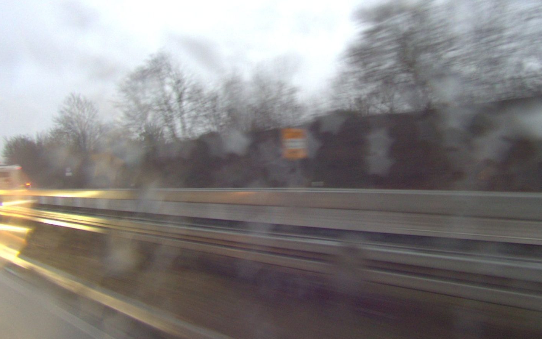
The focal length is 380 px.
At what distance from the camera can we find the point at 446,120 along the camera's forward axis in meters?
23.1

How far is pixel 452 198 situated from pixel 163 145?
3603 cm

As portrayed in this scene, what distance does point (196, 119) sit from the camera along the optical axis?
33624 mm

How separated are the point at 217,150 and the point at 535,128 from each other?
24.2 meters

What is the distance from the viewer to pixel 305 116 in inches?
1028

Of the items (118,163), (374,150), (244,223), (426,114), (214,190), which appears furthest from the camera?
(118,163)

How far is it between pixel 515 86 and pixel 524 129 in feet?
9.67

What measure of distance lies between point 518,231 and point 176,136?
1573 inches

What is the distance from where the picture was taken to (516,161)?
57.0ft

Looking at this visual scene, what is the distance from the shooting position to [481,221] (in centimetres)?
293

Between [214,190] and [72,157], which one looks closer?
[214,190]

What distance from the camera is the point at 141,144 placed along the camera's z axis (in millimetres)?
47156

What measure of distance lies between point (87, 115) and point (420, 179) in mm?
54655

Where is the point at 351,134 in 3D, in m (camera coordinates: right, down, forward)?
(5.87, -2.51, 27.60)

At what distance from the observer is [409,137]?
68.9 ft

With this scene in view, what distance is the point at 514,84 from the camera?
18.6m

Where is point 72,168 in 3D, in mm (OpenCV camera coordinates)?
(-28083, -63, 54807)

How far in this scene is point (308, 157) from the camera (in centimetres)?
2643

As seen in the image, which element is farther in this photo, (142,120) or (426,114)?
(142,120)

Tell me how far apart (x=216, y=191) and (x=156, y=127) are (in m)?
17.9

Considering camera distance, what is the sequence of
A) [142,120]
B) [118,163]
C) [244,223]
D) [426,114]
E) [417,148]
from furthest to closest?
[118,163] > [142,120] > [426,114] > [417,148] > [244,223]

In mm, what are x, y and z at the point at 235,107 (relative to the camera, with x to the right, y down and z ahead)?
(-2844, -4882, 31170)

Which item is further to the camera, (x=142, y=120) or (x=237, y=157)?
(x=142, y=120)
